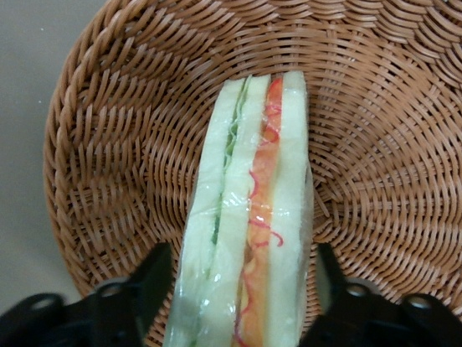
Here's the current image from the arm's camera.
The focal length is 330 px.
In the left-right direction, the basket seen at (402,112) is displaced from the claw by 0.087 meters to the right.
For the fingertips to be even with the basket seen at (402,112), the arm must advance 0.030 meters.
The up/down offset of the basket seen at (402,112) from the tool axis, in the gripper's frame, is 0.069 meters up.
